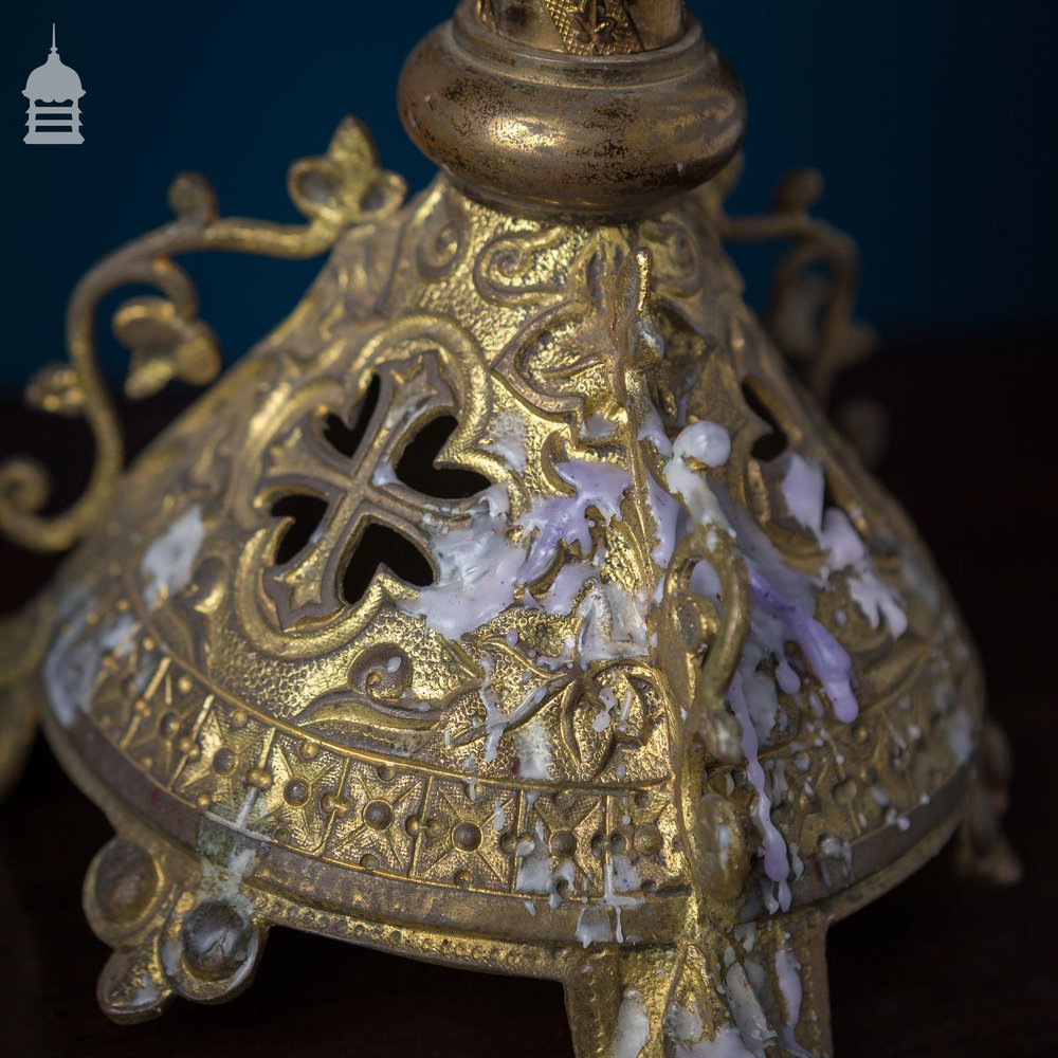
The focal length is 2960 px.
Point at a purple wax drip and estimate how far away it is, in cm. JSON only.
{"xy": [758, 783], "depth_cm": 48.3}
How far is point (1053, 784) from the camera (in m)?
0.596
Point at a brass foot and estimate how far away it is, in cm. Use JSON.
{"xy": [168, 932], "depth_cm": 49.6}
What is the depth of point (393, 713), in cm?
48.7
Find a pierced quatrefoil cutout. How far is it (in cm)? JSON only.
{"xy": [362, 493], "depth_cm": 50.4}
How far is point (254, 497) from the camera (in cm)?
51.6
